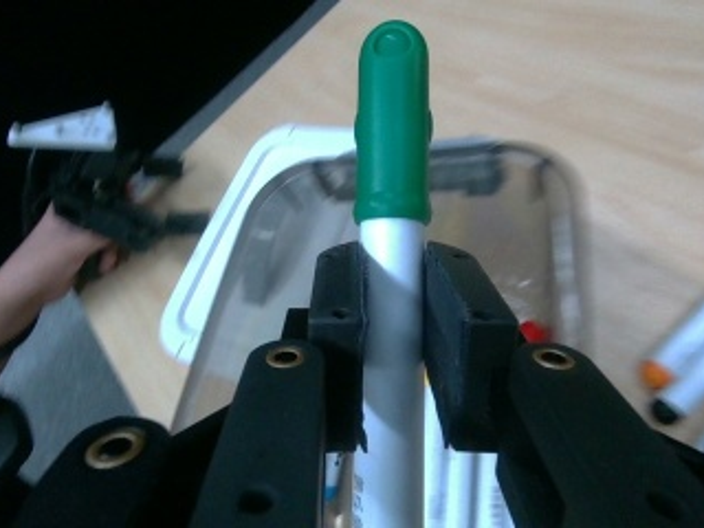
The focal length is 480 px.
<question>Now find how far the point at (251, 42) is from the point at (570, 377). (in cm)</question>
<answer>About 79.9 cm, straight-line.</answer>
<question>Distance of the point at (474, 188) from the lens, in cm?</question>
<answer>Looks like 24.0 cm.</answer>
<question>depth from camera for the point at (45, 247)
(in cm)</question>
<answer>42.0 cm or so.</answer>
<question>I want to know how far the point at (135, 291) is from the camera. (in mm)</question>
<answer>456 mm or so.</answer>
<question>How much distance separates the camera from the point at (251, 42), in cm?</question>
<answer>That's 75.3 cm.</answer>
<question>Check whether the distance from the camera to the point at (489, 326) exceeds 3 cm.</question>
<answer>yes</answer>
